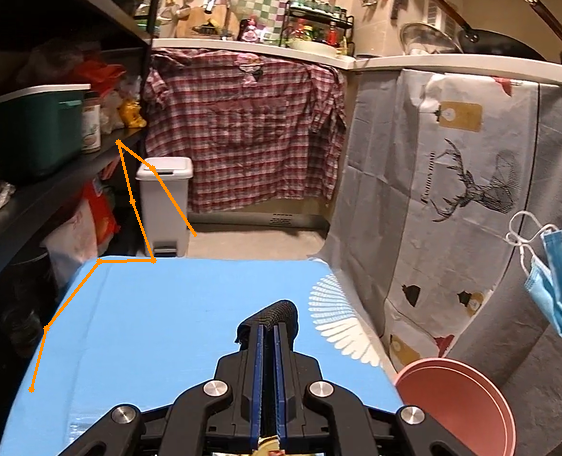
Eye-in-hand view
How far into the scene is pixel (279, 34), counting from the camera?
~148.9 centimeters
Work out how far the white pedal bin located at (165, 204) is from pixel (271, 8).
~137.6 centimeters
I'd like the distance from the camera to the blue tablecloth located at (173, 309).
~39.4 centimeters
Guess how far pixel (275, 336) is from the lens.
~10.7 centimeters
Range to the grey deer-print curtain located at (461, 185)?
~53.1 centimeters
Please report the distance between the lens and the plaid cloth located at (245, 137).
~114.4 centimeters
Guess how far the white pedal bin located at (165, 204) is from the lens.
~97.5 centimeters
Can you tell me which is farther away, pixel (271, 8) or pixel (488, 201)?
pixel (271, 8)
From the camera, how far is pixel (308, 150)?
~124.3 centimeters
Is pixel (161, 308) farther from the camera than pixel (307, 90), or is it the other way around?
pixel (307, 90)
